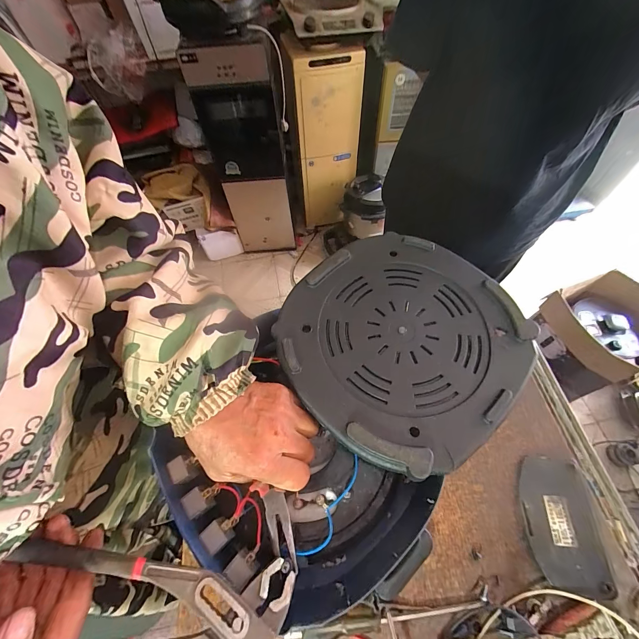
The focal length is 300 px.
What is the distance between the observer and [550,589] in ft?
1.261

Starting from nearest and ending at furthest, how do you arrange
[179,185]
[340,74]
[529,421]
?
[529,421] < [340,74] < [179,185]

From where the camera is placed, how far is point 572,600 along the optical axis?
378 mm

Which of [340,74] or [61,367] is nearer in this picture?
[61,367]

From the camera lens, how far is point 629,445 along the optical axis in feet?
3.896

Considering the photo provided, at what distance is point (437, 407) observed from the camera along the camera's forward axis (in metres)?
0.291

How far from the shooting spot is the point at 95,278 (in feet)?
0.810

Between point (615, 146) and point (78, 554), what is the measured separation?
239.6 centimetres

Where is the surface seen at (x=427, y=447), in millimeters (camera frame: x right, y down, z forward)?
(98, 115, 272)

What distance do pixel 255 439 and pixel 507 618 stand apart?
0.399m

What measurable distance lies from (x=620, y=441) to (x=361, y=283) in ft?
4.961

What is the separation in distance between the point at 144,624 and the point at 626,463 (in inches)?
65.59

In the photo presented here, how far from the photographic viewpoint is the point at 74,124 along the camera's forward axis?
265 millimetres

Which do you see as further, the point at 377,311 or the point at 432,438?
the point at 377,311

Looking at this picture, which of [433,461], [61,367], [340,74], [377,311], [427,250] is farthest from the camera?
[340,74]

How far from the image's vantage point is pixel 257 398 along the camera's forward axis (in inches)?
11.15

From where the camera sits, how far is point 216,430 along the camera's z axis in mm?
263

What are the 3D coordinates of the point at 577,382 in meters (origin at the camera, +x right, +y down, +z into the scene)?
(1.005, 0.246, 1.176)

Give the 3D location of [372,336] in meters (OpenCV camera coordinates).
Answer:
(0.058, 0.018, 0.330)

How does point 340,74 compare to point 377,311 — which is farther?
point 340,74

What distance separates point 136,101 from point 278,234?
2.612 feet

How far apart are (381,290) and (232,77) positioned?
95.1cm

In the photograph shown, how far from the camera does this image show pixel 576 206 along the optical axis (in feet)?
5.360
